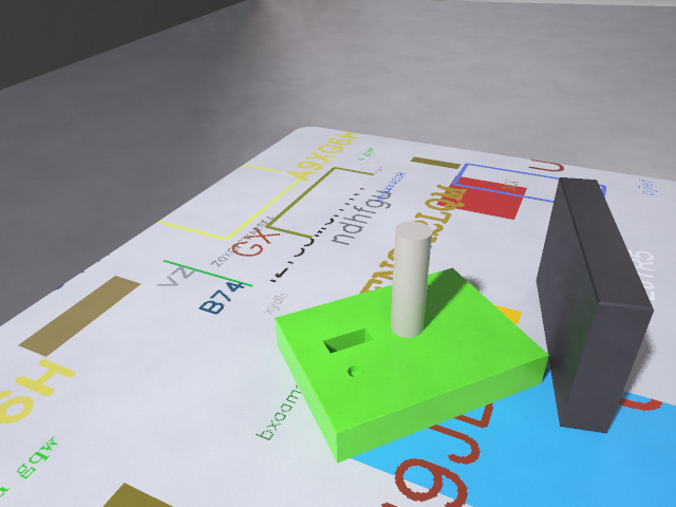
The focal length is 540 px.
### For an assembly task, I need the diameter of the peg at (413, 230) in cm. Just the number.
1.6

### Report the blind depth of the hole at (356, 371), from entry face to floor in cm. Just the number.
0.4

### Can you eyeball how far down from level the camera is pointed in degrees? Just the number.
33

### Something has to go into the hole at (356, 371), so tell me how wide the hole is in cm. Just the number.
0.8

